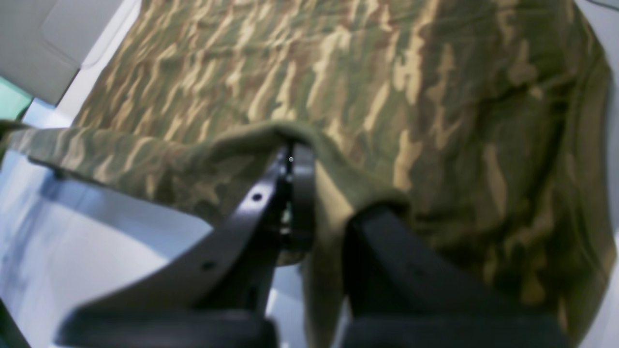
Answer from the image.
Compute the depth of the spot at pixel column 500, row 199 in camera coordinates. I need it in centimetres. 18.7 centimetres
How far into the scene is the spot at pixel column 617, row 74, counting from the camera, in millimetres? 189 millimetres
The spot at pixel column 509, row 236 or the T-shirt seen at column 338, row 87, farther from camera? the T-shirt seen at column 338, row 87
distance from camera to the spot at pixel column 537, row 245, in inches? 6.7 inches
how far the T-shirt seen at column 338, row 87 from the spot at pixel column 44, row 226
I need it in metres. 0.475 metres
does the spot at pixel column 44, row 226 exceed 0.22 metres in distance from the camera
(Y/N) Y
